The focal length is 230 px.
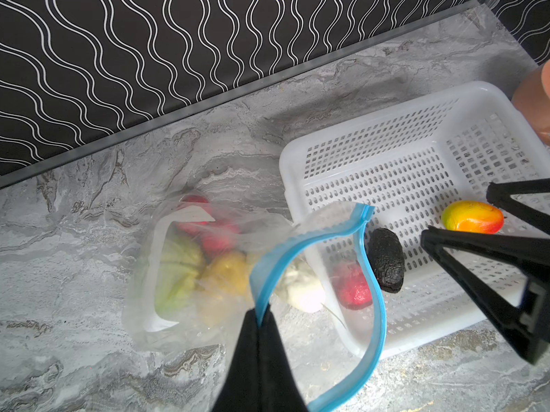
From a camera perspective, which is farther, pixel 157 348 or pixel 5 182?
pixel 5 182

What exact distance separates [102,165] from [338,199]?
1.413ft

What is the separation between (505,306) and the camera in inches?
6.04

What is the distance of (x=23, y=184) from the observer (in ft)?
1.28

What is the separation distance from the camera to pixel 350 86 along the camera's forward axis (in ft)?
1.53

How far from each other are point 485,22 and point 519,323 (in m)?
0.66

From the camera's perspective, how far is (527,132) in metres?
0.34

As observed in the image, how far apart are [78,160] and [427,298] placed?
0.64 metres

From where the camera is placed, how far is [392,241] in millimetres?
355

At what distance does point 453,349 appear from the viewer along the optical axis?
37.3 centimetres

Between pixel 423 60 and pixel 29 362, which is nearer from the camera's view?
pixel 29 362

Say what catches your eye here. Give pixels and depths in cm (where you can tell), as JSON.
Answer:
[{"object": "light-blue zipper", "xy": [378, 310], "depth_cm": 12.9}, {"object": "zip-top bag", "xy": [188, 331]}]

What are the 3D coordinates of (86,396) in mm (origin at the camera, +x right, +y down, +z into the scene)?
(-272, 255, 332)

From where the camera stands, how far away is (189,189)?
40.3 centimetres

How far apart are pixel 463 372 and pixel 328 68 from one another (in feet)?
1.73

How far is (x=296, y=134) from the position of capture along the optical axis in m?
0.44

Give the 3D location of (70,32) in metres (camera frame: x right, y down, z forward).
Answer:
(-0.270, -0.214, 0.276)

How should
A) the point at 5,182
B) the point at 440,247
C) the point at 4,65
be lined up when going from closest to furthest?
the point at 440,247 → the point at 4,65 → the point at 5,182
